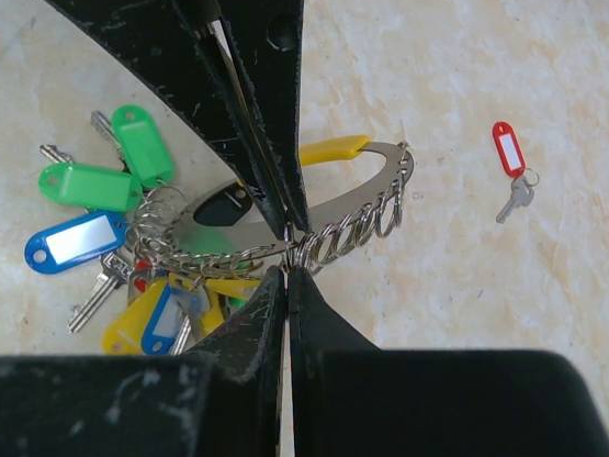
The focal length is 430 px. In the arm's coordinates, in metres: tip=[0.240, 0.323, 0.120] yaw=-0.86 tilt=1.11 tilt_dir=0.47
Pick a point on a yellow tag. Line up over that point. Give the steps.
Yellow tag: at (122, 335)
Where the gripper would land: (211, 284)
Error right in the picture ≈ -0.046 m
Error up in the picture ≈ -0.027 m
Picture right, in the arm's axes = (cos(yaw), sin(yaw)) = (cos(-0.86), sin(-0.86)) = (0.652, -0.758)
Picture up, in the arm's axes = (-sin(yaw), cos(yaw)) = (0.758, 0.652)
Move = error right × picture right + error up × picture up = -0.046 × (0.652, -0.758) + (-0.027) × (0.758, 0.652) = (-0.050, 0.017) m
New position = tip + move = (0.240, 0.323) + (-0.050, 0.017) = (0.190, 0.340) m
Length of the move = √((-0.050)² + 0.017²) = 0.053 m
Lined up already (within 0.02 m)? 0.053 ≥ 0.02, so no
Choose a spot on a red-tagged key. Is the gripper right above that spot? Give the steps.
Red-tagged key: at (503, 132)
Where the gripper would land: (211, 284)
Error right in the picture ≈ 0.239 m
Error up in the picture ≈ 0.128 m
Picture right, in the arm's axes = (cos(yaw), sin(yaw)) = (cos(-0.86), sin(-0.86)) = (0.652, -0.758)
Picture up, in the arm's axes = (-sin(yaw), cos(yaw)) = (0.758, 0.652)
Move = error right × picture right + error up × picture up = 0.239 × (0.652, -0.758) + 0.128 × (0.758, 0.652) = (0.253, -0.098) m
New position = tip + move = (0.240, 0.323) + (0.253, -0.098) = (0.493, 0.225) m
Length of the move = √(0.253² + (-0.098)²) = 0.271 m
Lined up (within 0.02 m)? 0.271 ≥ 0.02, so no
